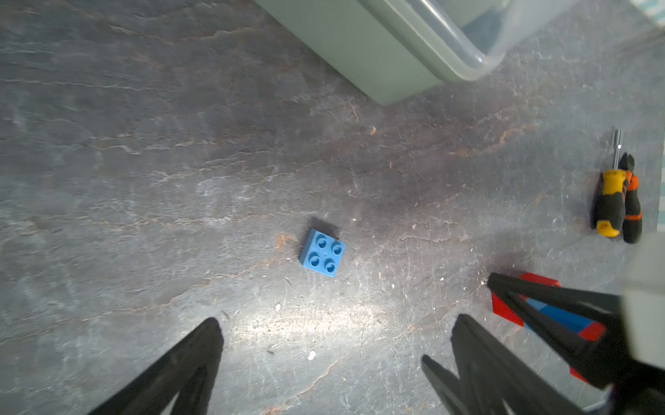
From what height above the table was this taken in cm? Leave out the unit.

21.8

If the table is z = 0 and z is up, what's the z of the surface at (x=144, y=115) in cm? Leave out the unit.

0.0

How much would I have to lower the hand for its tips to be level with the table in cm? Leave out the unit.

13.0

